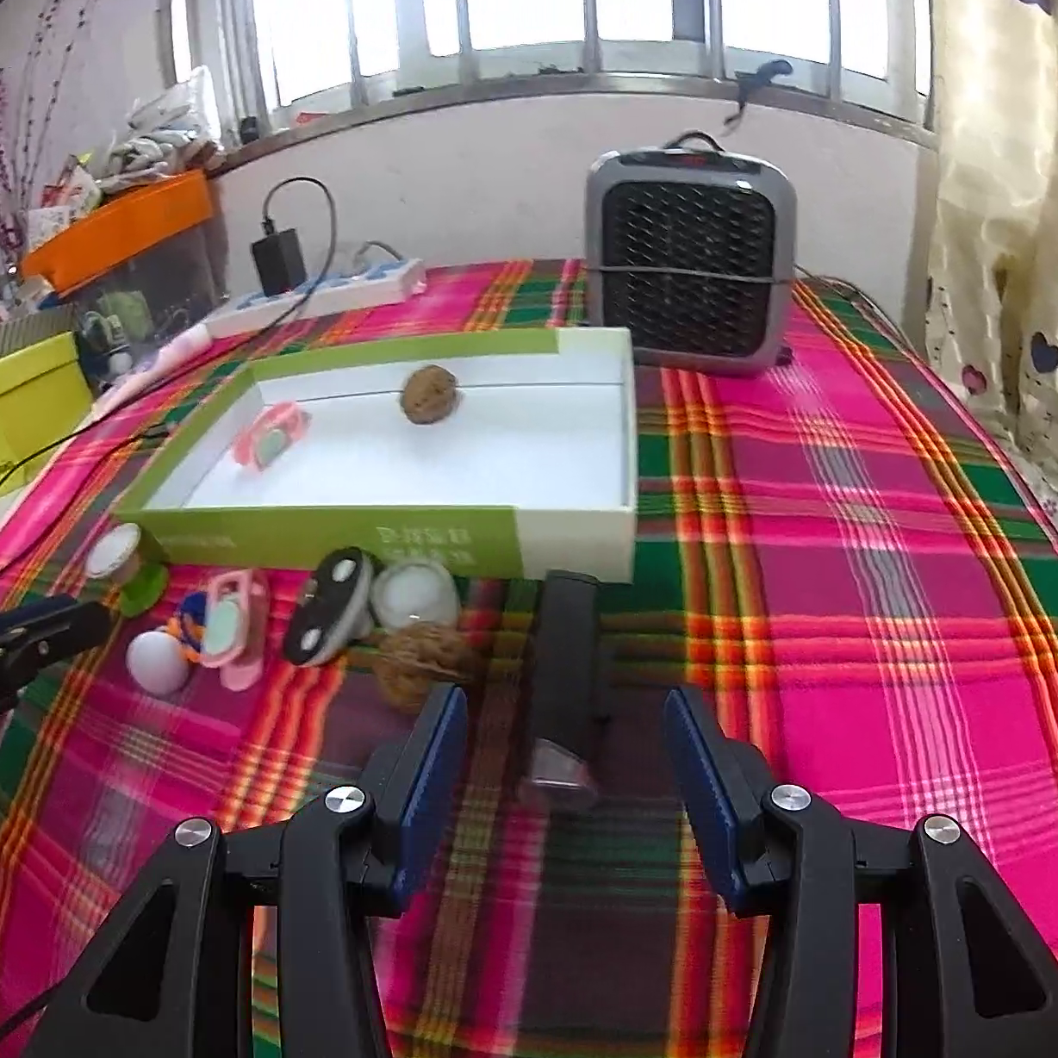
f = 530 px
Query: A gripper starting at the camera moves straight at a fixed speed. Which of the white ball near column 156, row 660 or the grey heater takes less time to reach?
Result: The white ball
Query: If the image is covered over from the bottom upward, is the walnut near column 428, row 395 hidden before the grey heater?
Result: Yes
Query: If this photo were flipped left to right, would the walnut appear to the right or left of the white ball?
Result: Left
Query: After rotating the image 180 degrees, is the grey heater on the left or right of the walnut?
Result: Left
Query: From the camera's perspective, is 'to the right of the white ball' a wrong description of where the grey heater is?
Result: No
